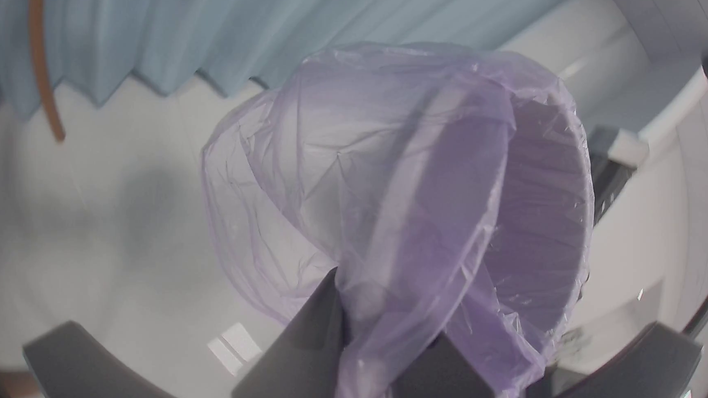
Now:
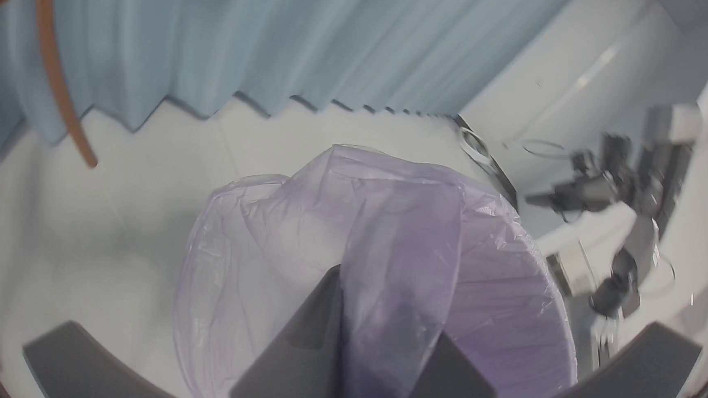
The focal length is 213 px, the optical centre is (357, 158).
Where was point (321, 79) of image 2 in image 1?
[280, 64]
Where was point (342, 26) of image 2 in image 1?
[304, 15]
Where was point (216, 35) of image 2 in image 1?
[182, 19]
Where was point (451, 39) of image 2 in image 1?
[412, 37]
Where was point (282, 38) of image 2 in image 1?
[244, 24]
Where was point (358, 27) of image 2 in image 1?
[320, 18]
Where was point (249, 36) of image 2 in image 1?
[213, 20]
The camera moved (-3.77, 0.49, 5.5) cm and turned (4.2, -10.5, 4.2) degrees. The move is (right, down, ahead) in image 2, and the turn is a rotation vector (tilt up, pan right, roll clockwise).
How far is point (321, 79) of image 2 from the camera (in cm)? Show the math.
Same point in image 1: (280, 64)
Lens distortion: too large to triangulate
Estimated depth ~ 68.4 cm
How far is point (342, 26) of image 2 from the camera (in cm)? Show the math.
Same point in image 1: (304, 15)
Lens distortion: too large to triangulate
Estimated depth ~ 56.7 cm
